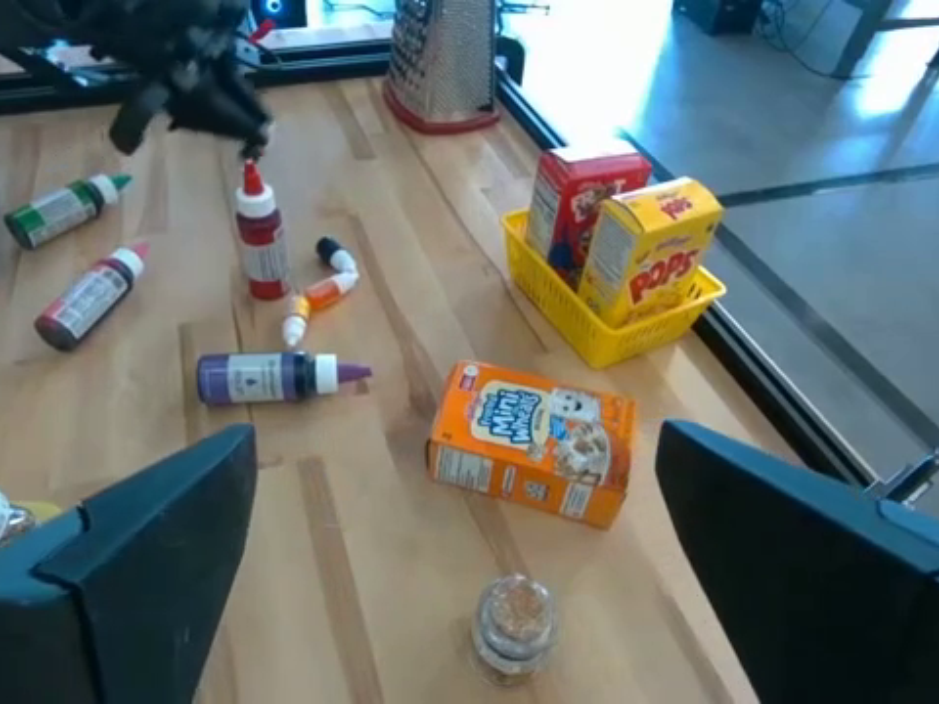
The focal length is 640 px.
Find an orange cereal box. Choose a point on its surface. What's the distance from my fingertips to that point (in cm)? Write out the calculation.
Where the fingertips would meet: at (474, 454), depth ≈ 10.9 cm
Orange cereal box: at (531, 433), depth ≈ 39.4 cm
Forward = object depth - fingertip depth = 39.4 - 10.9 = 28.5 cm
Right of the fingertips ≈ 6.3 cm
Down from the fingertips ≈ 3.6 cm
Total distance = sqrt(forward^2 + right^2 + down^2) = sqrt(28.5^2 + 6.3^2 + 3.6^2) = 29.4 cm
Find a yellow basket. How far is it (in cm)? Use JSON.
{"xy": [605, 345], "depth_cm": 46.2}
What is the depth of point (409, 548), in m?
0.39
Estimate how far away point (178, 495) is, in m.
0.08
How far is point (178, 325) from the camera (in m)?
0.51
